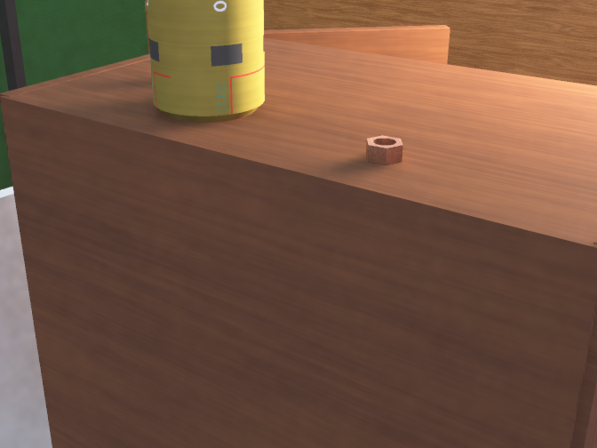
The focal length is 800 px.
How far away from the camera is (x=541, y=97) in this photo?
0.58 m

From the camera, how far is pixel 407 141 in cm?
48.8

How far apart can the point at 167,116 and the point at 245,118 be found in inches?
2.07

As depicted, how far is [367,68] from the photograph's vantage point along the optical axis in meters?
0.66

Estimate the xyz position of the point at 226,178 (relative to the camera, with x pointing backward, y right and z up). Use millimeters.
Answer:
(-473, -42, 27)

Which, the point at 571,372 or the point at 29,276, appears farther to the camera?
the point at 29,276

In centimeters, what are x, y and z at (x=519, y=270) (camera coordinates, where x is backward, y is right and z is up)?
(-38.4, 10.4, -2.2)

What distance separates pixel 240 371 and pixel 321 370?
0.07 m

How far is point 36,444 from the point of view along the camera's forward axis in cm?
100.1

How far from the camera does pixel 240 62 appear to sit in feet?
1.67

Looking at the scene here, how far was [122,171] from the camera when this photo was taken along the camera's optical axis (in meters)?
0.53

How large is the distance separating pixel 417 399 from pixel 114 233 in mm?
239

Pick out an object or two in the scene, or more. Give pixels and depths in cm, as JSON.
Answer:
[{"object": "nut", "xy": [384, 150], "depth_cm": 44.7}]

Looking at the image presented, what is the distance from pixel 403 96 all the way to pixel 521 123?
0.09 meters

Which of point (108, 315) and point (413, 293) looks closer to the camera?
point (413, 293)

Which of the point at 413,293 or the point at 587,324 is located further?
the point at 413,293

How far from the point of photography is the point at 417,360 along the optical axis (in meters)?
0.44

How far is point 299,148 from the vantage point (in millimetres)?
475
